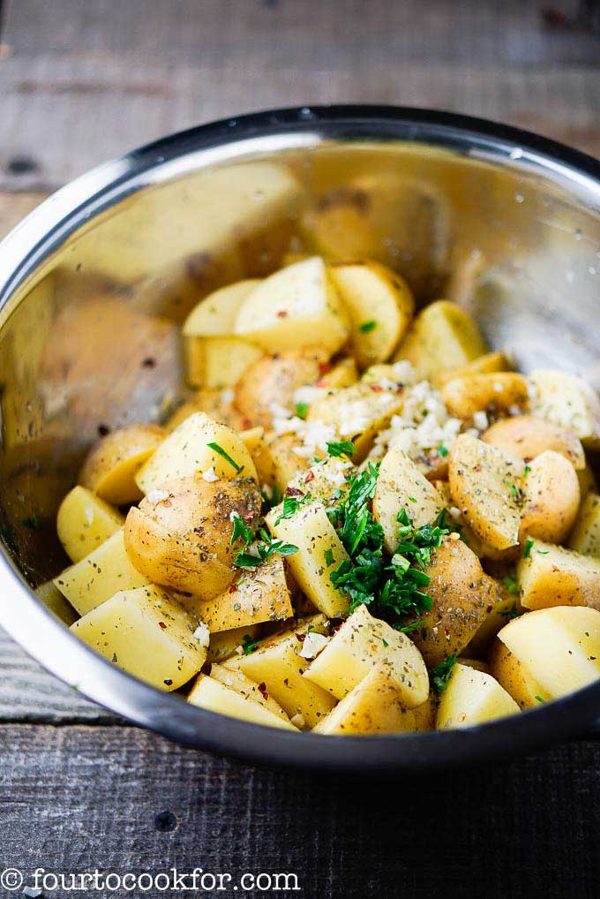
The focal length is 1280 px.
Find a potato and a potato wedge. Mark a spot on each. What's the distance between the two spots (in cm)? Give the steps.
Potato: at (145, 636), depth ≈ 38.1 cm
Potato wedge: at (190, 535), depth ≈ 39.2 cm
Gap across the image ≈ 3.2 cm
Depth gap = 39.2 − 38.1 = 1.1 cm
Total distance = √(gap across the image² + depth gap²) = √(3.2² + 1.1²) = 3.4 cm
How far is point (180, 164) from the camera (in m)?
0.455
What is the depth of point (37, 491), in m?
0.439
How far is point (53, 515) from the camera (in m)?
0.445
